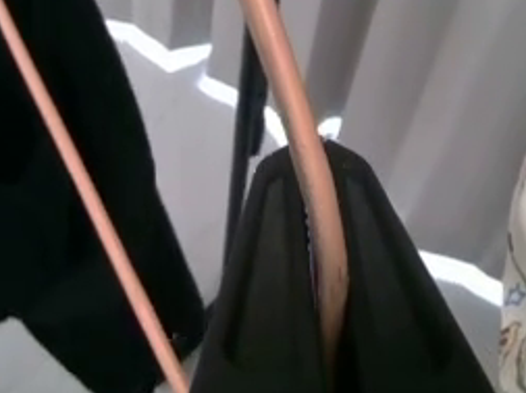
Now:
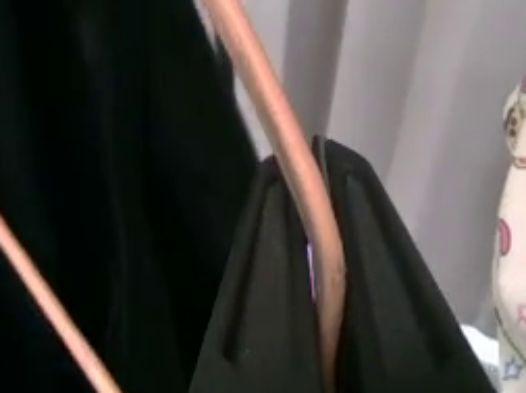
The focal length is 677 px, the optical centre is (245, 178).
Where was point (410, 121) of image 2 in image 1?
[449, 48]
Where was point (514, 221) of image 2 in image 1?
out of view
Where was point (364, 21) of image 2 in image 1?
out of view
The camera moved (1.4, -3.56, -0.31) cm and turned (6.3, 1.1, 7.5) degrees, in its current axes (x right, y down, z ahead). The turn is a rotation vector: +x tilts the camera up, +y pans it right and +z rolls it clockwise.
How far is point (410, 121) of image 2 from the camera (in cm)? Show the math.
Same point in image 1: (449, 48)
Lens distortion: small
Without the rotation = (449, 48) rotated by (-6.3, -1.1, -7.5) degrees = (418, 100)
Disparity in y = 100 − 121 = -21 px
Pixels from centre = 100 − 178 = -78 px
Depth = (focal length × move down − pixels from centre × move ahead) / disparity = (677 × (-3.56) − (-78) × (-0.31)) / (-21) = (-2410.12 − 24.18) / (-21) = -2434.3 / (-21) = 115.9 cm
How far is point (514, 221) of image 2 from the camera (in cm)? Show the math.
Same point in image 1: out of view, so can't triangulate
Depth ≈ 63.0 cm
